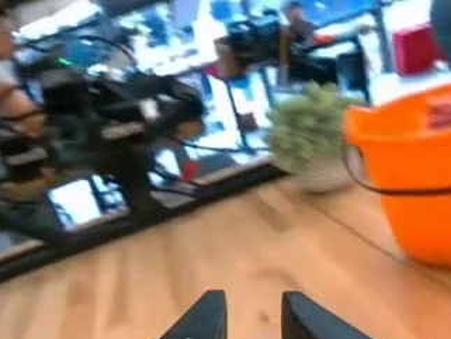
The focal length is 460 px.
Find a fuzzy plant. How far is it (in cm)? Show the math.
Pixel: (305, 137)
Endpoints: (289, 172), (323, 86)
Size in the image = √((323 - 289)² + (172 - 86)²) = 92 px
Actual size ≈ 12.2 cm
Distance from the camera = focal length · actual size / size in the image = 460 · 12.2 / 92 = 61.0 cm
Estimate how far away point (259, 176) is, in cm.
77.1
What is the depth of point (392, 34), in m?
5.04
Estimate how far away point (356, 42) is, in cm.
469.5
